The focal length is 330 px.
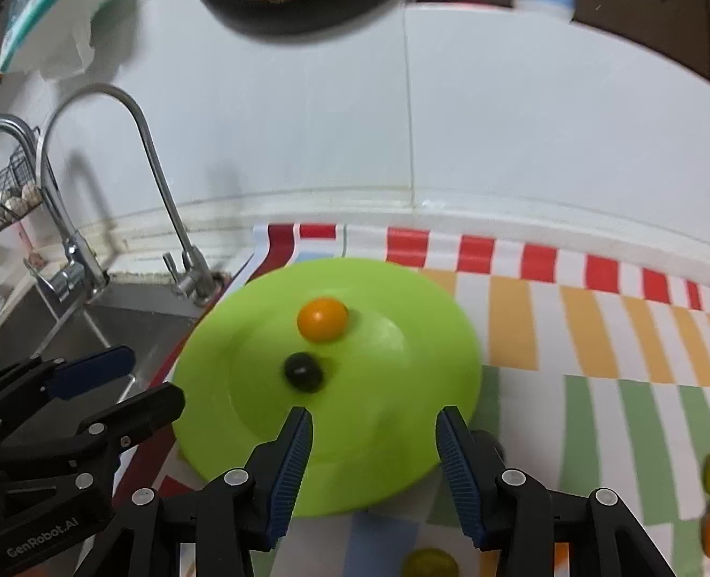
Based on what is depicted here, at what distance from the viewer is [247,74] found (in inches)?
10.67

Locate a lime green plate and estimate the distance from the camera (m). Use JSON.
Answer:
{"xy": [412, 344], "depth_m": 0.227}

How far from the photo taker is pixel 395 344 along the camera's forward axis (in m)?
0.23

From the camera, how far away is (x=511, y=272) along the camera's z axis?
0.29 metres

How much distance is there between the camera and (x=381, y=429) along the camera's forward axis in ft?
0.59

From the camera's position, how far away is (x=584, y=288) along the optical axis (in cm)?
26.2

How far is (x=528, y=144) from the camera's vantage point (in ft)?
0.82

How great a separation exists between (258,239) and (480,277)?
24.5 centimetres

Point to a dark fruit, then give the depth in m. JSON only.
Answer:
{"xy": [304, 371], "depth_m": 0.207}

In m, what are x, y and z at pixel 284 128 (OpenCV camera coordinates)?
(-0.073, -0.165, 0.305)

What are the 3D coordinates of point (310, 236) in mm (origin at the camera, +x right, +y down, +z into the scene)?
(-48, -56, 351)

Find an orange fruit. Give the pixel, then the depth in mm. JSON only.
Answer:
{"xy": [322, 319], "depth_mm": 236}

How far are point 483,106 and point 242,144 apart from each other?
9.79 inches

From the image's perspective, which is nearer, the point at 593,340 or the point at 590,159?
the point at 593,340

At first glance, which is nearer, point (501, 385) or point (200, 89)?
point (501, 385)

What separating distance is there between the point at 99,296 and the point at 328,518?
1.603 ft

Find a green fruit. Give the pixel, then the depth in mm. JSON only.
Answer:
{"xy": [429, 572], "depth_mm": 100}

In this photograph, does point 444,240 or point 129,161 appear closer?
point 444,240

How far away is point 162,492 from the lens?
0.16 meters

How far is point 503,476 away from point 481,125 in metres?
0.28

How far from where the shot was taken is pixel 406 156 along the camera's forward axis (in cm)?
29.6
